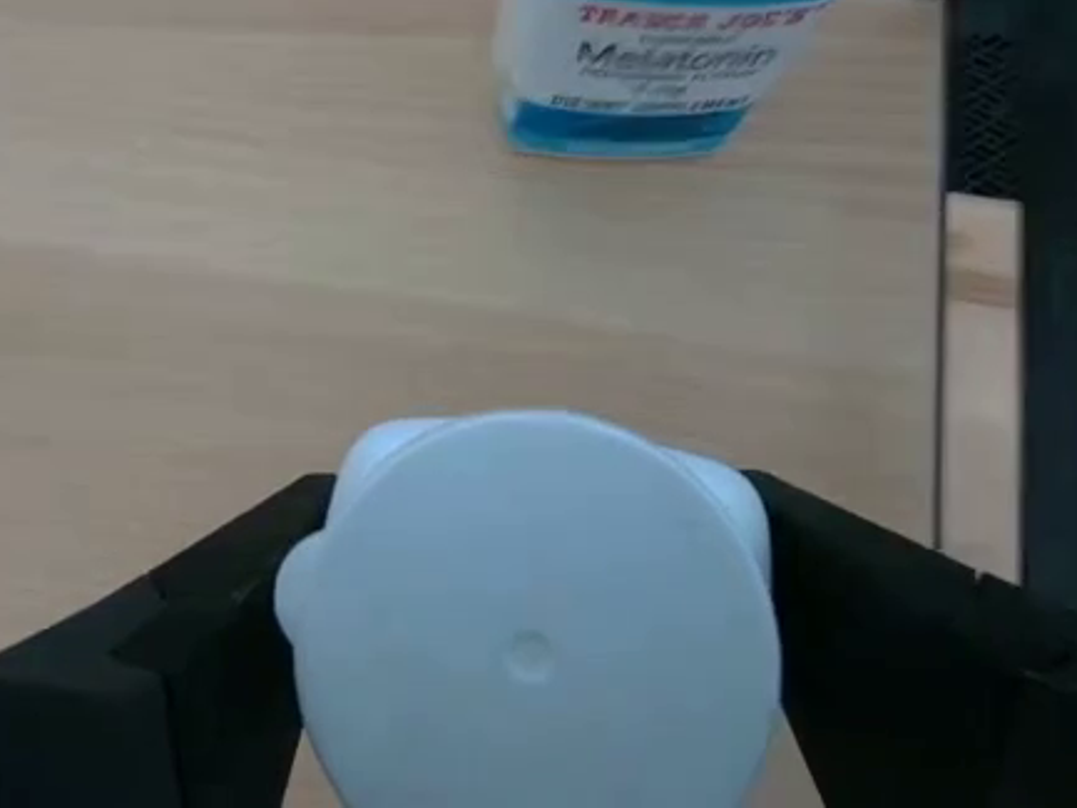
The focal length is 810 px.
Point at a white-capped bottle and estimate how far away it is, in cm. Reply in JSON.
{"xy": [665, 3], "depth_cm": 11.5}
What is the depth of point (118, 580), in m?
0.15
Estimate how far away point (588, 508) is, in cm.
7.0
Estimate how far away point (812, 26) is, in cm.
12.6
